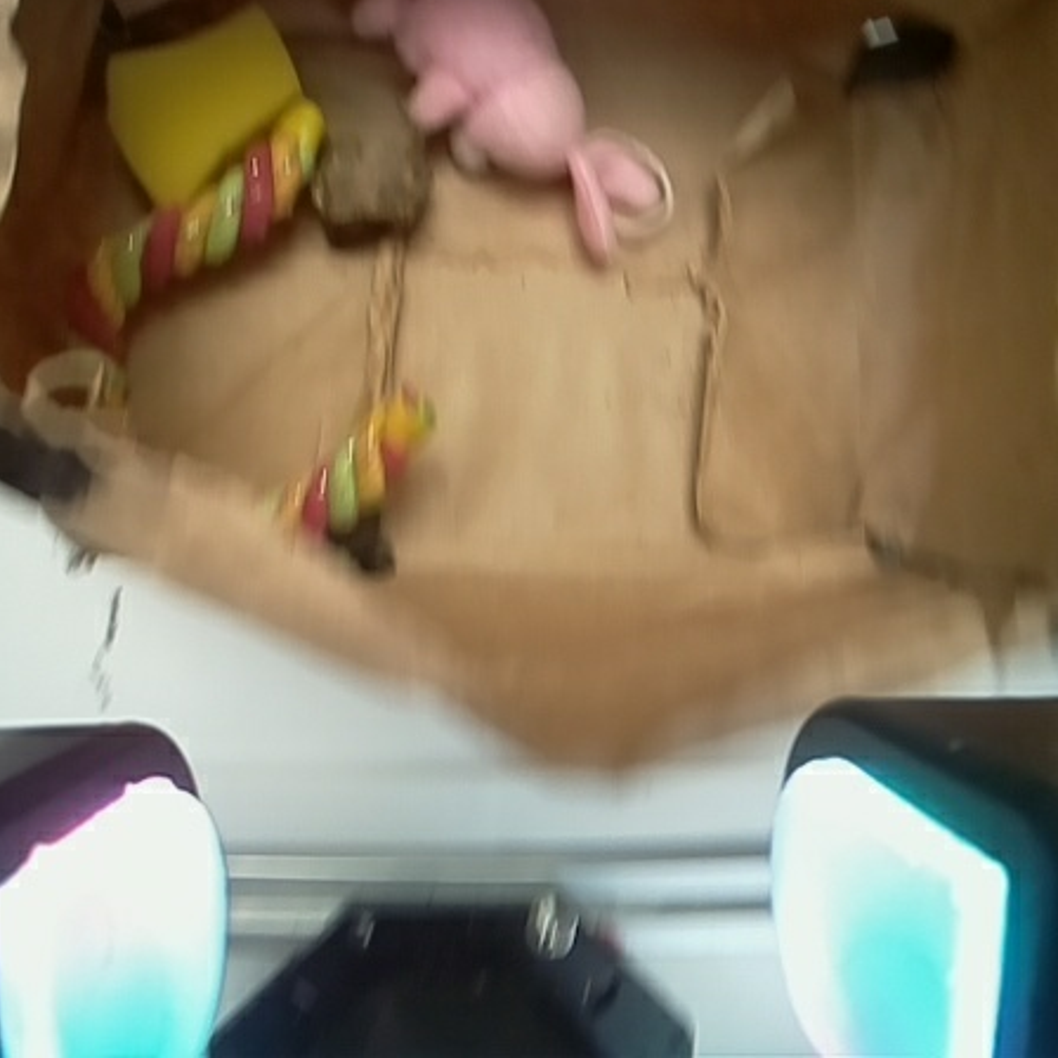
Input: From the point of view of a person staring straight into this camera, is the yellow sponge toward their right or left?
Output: Right
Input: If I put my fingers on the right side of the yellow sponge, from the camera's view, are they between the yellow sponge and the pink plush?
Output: Yes
